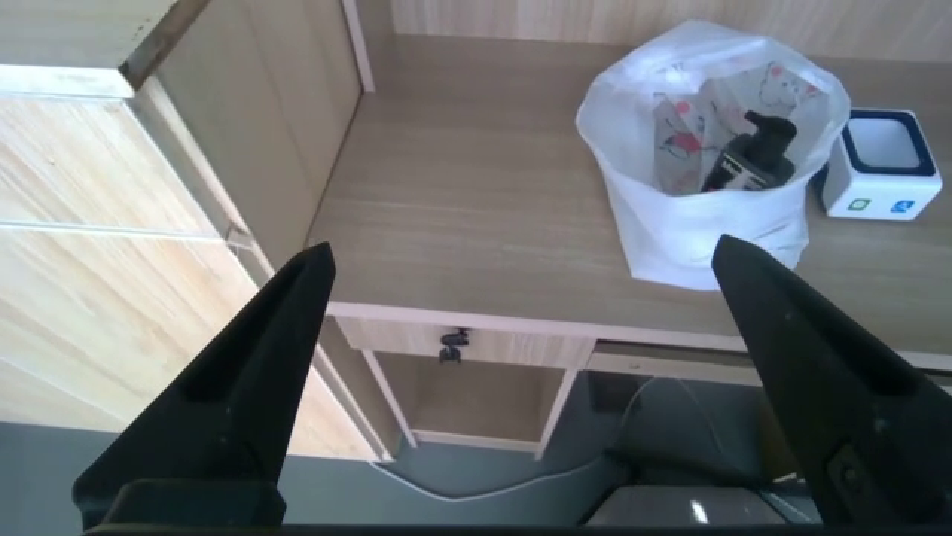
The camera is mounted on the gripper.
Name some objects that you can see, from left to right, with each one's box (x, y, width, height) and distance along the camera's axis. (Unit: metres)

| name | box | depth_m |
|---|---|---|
| wooden drawer cabinet | [0, 0, 393, 460] | 0.316 |
| wooden drawer cabinet | [338, 317, 257, 52] | 0.548 |
| wooden drawer cabinet | [363, 350, 214, 109] | 1.018 |
| white plastic bag | [576, 21, 275, 269] | 0.605 |
| black pump bottle | [702, 110, 95, 82] | 0.445 |
| white square device | [821, 109, 121, 111] | 0.502 |

